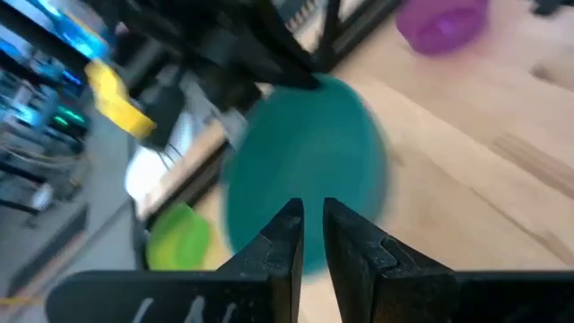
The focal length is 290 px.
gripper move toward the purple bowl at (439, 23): 211 millimeters right / 105 millimeters up / 376 millimeters forward
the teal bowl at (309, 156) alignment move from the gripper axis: 6 millimeters right / 21 millimeters down
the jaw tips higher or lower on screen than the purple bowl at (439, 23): lower
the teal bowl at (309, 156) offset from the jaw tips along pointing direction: 134 millimeters
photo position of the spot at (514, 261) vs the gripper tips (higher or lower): lower
